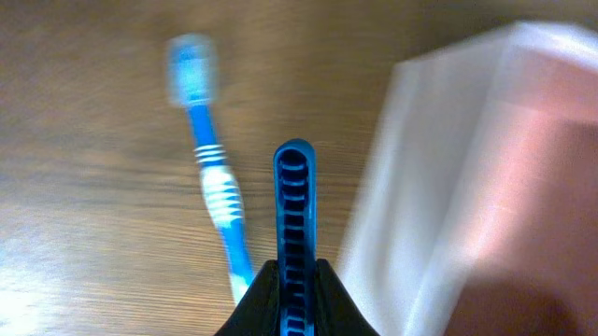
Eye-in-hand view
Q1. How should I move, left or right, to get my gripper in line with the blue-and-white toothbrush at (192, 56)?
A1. Left

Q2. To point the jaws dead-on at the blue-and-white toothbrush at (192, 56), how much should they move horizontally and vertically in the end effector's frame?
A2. 61 mm left, then 54 mm up

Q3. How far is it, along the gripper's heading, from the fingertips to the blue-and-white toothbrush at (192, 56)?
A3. 112 mm

